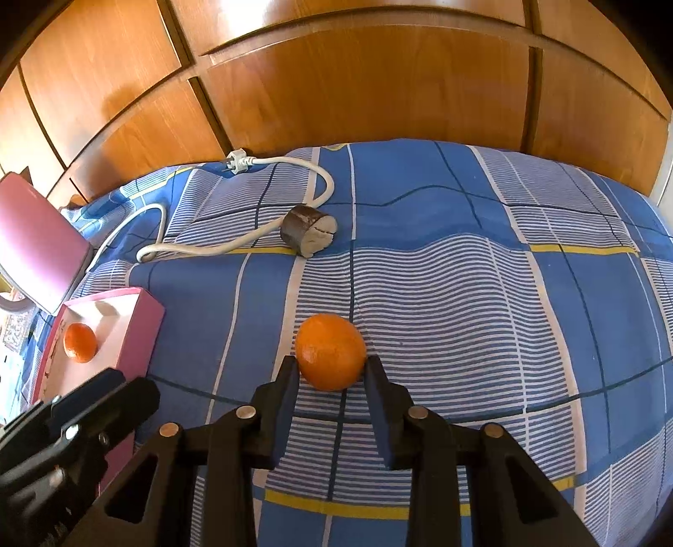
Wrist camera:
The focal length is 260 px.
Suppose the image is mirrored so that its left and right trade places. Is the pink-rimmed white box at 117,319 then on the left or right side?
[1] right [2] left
[1] right
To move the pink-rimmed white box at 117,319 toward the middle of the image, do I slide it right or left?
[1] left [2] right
[2] right
